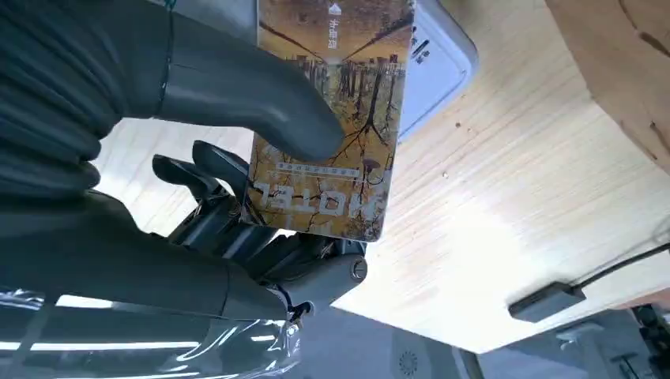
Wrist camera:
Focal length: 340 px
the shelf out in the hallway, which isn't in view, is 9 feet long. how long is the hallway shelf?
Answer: 9 feet
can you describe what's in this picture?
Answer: a black robotic hand is holding a brown and gold card with trees and the word motel on it, above a light wooden table with a pale device and a small black object on it.
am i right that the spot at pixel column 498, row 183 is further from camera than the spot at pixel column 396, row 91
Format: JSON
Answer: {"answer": true}
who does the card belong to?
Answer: i can't tell who owns it from the photo.
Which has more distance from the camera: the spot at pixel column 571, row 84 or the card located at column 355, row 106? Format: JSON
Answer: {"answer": "spot at pixel column 571, row 84"}
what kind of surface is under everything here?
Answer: it's a light wood-grain tabletop.
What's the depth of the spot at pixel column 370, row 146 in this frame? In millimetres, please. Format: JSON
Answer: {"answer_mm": 116}
